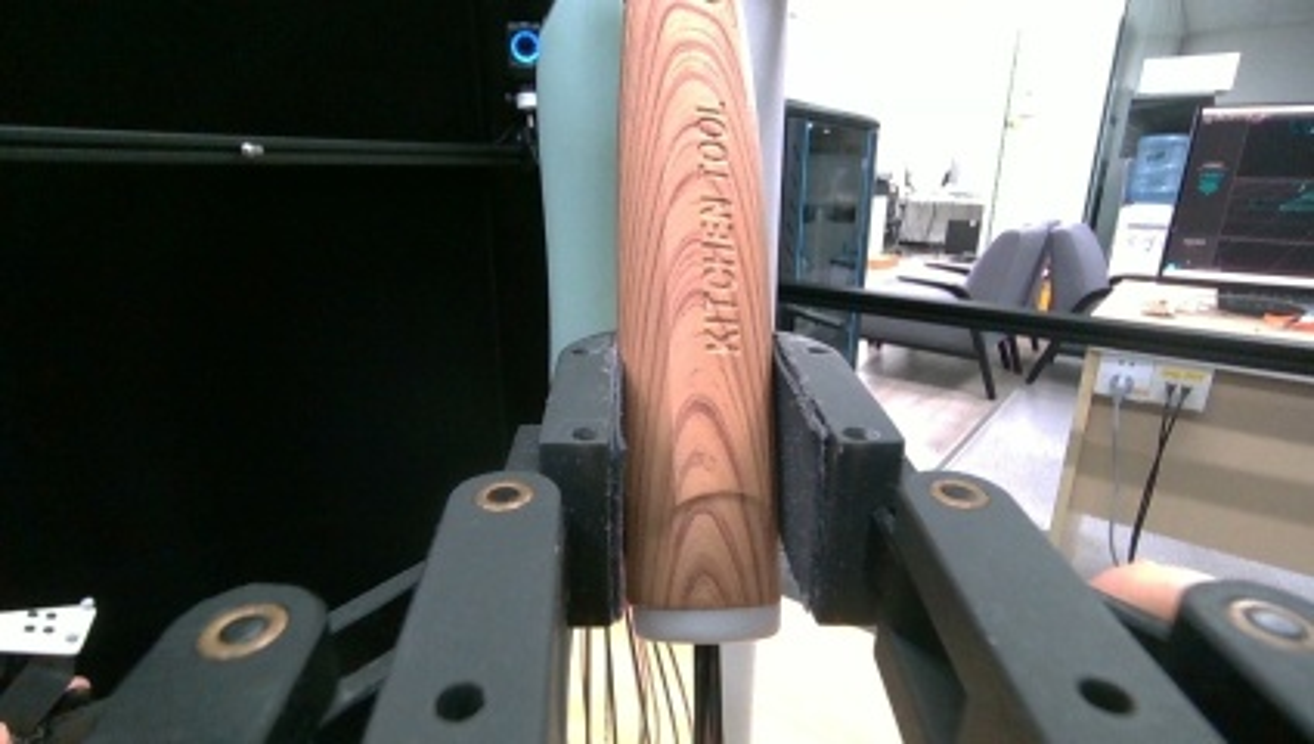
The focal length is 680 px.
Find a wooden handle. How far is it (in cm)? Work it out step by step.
Pixel: (692, 289)
Endpoints: (620, 307), (765, 302)
Size in the image = √((765 - 620)² + (307 - 302)²) = 145 px
Real size ≈ 2.1 cm
Distance = focal length · real size / size in the image = 680 · 2.1 / 145 = 9.8 cm
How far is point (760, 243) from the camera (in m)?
0.100
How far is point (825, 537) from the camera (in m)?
0.078
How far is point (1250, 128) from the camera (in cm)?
132.8
